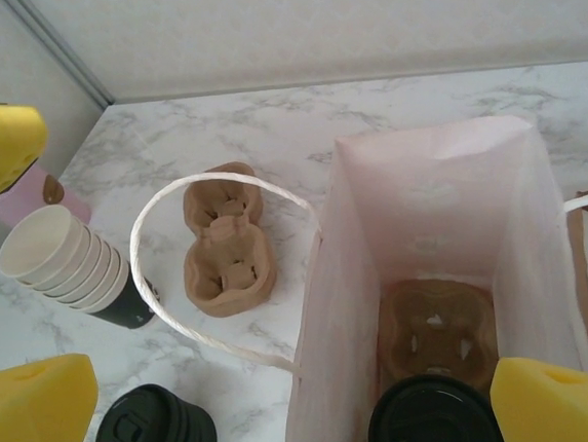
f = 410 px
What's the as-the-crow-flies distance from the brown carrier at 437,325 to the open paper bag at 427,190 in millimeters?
~204 millimetres
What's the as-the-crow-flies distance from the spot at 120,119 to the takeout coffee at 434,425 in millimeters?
~857 millimetres
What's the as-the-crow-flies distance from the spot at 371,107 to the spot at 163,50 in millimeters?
~438 millimetres
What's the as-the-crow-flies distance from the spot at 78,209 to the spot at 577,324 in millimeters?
~738 millimetres
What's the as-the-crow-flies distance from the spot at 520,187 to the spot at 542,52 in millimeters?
~462 millimetres
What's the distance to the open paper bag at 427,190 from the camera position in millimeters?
That's 273 millimetres.
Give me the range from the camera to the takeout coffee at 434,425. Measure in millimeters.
Maybe 260 millimetres.
